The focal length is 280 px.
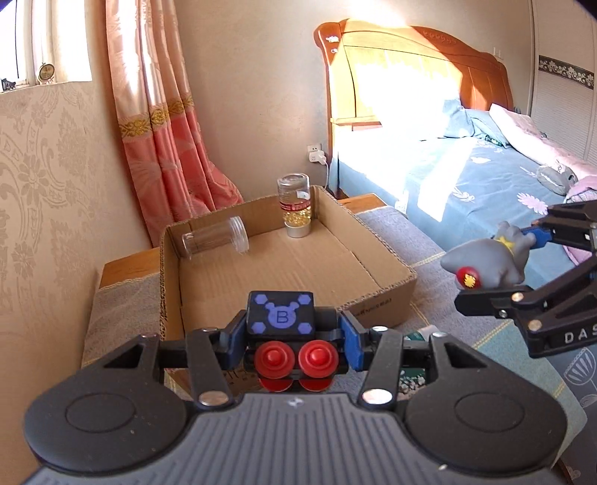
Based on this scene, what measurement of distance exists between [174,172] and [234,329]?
0.81 meters

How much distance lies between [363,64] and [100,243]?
1392mm

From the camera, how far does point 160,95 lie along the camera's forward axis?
64.8 centimetres

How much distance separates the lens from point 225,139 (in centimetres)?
130.0

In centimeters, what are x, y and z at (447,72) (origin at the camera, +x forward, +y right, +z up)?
(130.6, 97.3, 113.2)

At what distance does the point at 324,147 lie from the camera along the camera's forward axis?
152.8 cm

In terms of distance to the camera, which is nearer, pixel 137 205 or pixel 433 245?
pixel 433 245

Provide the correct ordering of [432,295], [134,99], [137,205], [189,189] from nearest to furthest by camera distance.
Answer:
1. [432,295]
2. [134,99]
3. [137,205]
4. [189,189]

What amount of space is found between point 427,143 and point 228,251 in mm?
1168

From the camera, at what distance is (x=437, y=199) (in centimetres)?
78.8

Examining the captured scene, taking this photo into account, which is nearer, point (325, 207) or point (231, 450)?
point (231, 450)

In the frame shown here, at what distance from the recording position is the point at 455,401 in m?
0.05

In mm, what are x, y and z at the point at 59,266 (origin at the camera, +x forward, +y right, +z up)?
(296, -344, -24)

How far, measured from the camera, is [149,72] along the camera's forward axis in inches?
22.62

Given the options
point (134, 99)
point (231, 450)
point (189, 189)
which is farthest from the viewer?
point (189, 189)

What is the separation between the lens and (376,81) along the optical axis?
1204mm

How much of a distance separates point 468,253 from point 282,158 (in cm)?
142.7

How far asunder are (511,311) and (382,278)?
0.692 feet

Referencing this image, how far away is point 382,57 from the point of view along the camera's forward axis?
1.18 metres

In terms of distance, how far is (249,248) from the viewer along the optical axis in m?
0.41

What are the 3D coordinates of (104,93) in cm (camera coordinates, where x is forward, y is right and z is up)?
(54.8, -53.2, 43.8)

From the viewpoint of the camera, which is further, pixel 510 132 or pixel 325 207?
pixel 510 132

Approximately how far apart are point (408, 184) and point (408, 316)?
0.72 m
